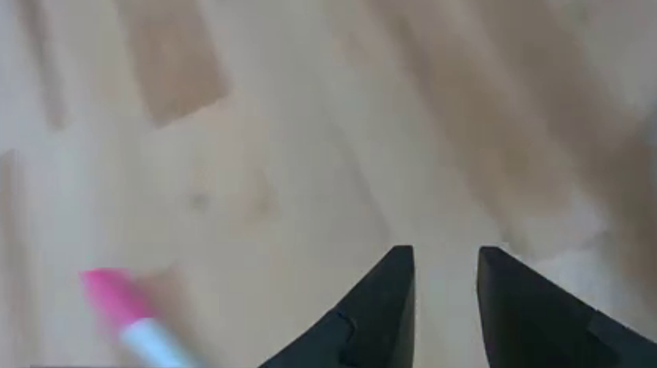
> Calculate the distance from pixel [85, 353] to pixel [586, 274].
A. 0.368 metres B. 0.998 metres C. 0.606 metres D. 0.224 metres
D.
> Can you tell if pixel [87, 101] is closer to the camera than pixel [296, 139]?
A. No B. Yes
A.
> Depth to pixel [583, 206], please.
A. 0.329 metres B. 0.212 metres C. 0.089 metres D. 0.137 metres
B.
> Need to know the nearer one: pixel [63, 36] or pixel [85, 353].
A. pixel [85, 353] B. pixel [63, 36]
A.
